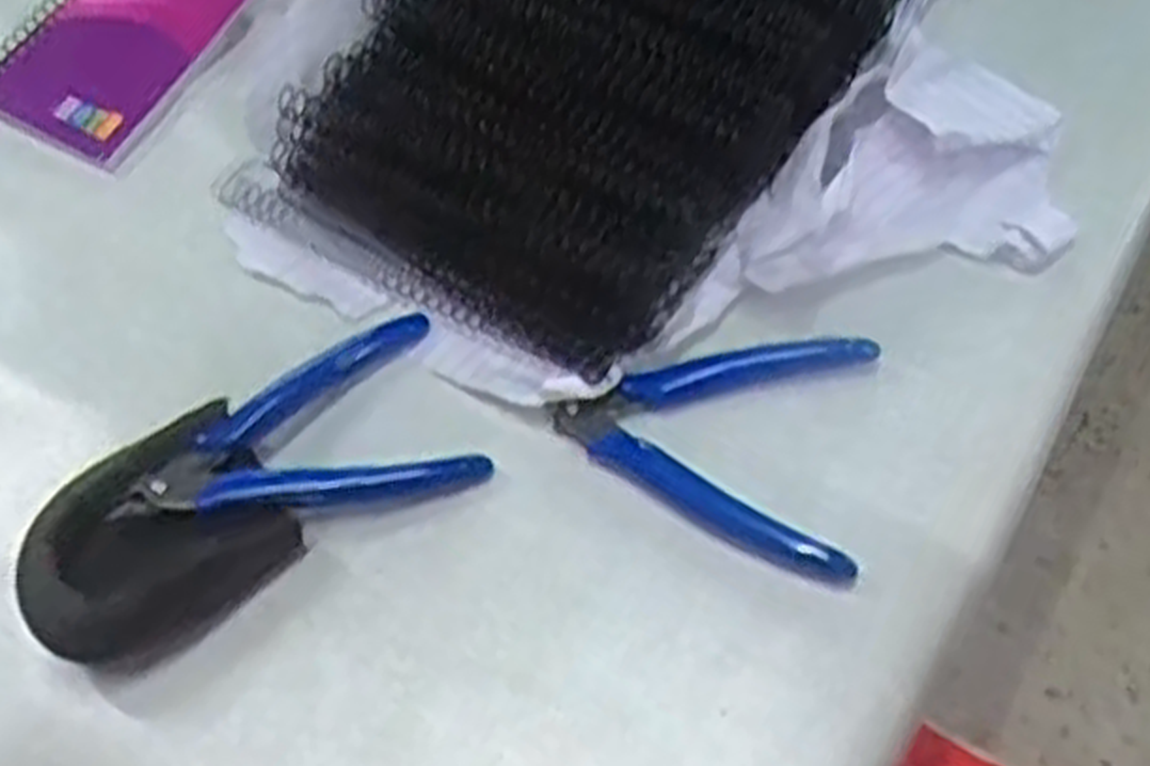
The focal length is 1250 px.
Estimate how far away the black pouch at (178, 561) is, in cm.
40.5
